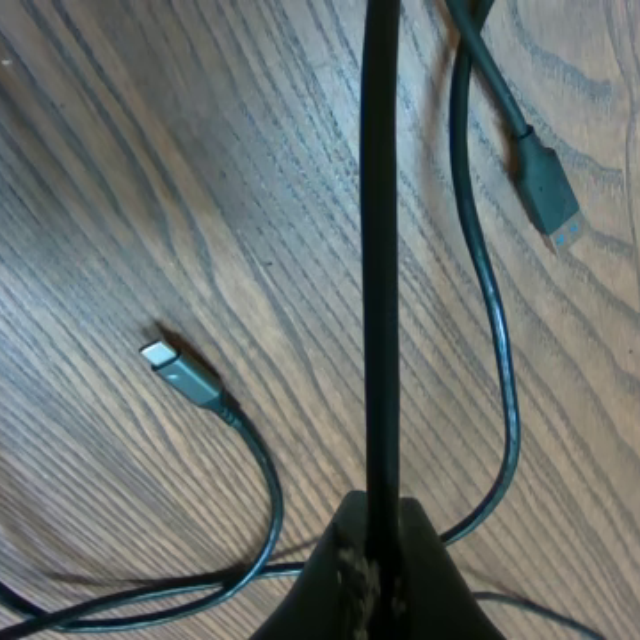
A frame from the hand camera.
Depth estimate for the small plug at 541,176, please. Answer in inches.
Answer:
Looks like 7.1 in.
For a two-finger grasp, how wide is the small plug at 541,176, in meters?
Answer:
I'd estimate 0.016 m.
